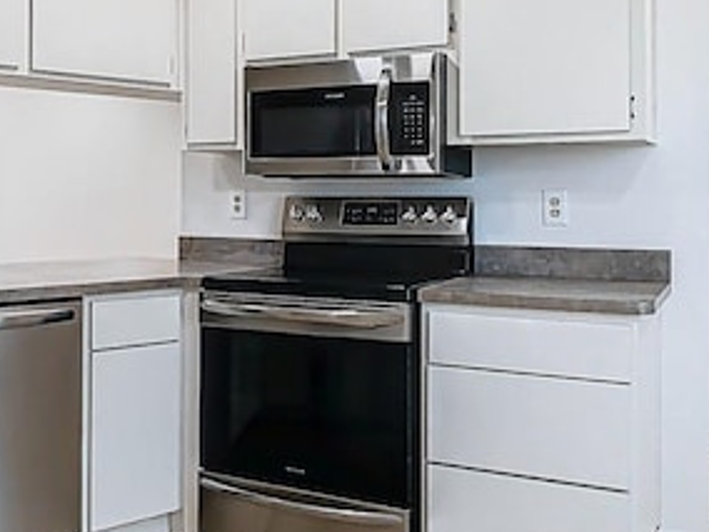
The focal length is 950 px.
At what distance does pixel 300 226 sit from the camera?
3525 millimetres

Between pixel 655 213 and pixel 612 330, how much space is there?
686 mm

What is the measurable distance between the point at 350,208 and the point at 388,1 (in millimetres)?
744

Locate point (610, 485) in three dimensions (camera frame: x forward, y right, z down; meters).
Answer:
(2.61, 0.67, 0.58)

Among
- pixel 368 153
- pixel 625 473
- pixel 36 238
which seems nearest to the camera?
pixel 625 473

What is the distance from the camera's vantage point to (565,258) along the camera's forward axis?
126 inches

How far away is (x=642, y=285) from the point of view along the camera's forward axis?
2.91 m

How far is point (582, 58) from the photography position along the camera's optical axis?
2.88 metres

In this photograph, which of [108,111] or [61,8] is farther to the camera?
[108,111]

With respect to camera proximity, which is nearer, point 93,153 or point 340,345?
point 340,345

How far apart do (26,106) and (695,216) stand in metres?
2.49

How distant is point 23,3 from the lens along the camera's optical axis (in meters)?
3.02

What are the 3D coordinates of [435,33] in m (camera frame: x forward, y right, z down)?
(3.04, 0.25, -0.74)

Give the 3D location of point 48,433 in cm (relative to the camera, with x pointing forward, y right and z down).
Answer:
(284, -92, 50)

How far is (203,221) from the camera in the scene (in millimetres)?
3854

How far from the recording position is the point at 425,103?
301cm

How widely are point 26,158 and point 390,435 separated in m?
1.90

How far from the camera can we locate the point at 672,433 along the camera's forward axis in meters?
3.19

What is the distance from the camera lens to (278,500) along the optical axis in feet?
9.81

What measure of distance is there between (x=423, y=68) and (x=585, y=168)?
0.64m

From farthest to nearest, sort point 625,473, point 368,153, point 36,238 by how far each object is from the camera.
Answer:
point 36,238 > point 368,153 > point 625,473

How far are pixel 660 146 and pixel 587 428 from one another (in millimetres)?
1001
